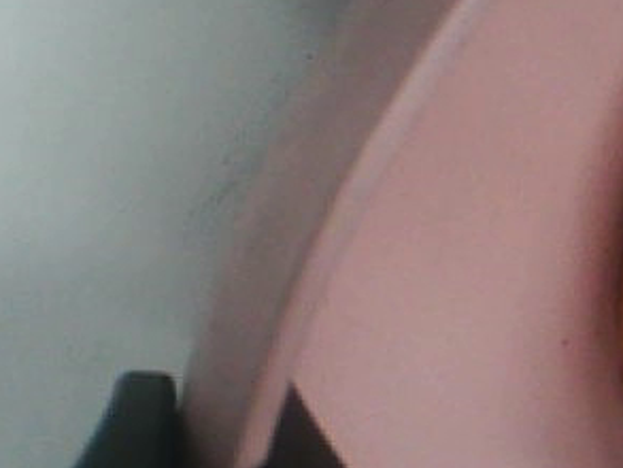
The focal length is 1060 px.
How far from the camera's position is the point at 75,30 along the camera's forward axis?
0.20 meters

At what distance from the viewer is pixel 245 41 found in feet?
0.76

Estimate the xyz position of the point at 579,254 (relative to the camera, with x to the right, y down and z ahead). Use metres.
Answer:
(0.034, 0.002, 0.142)

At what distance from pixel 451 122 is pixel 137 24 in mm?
109

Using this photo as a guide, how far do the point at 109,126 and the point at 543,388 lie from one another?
110 mm

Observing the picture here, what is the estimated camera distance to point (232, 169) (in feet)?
0.79

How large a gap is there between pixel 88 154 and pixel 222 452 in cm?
13.1

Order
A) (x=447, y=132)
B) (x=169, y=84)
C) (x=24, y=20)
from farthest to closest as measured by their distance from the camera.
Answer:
1. (x=169, y=84)
2. (x=24, y=20)
3. (x=447, y=132)

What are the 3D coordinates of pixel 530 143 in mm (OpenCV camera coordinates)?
(26, -11, 130)

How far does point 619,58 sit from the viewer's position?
0.13 metres

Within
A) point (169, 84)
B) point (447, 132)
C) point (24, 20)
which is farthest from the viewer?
point (169, 84)

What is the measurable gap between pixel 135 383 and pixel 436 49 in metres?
0.05

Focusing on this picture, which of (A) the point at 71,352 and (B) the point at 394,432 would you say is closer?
(B) the point at 394,432

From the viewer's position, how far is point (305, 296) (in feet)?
0.29

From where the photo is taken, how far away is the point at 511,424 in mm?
143

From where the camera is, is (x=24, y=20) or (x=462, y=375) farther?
(x=24, y=20)

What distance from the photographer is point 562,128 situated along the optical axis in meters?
0.13

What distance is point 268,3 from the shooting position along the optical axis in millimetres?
234

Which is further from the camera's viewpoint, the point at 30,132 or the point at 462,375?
the point at 30,132

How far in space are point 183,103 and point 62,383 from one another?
0.07m

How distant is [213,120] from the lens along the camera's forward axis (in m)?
0.23

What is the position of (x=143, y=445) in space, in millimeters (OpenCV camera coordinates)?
(-15, 19, 98)

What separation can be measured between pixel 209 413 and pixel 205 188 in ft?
0.47
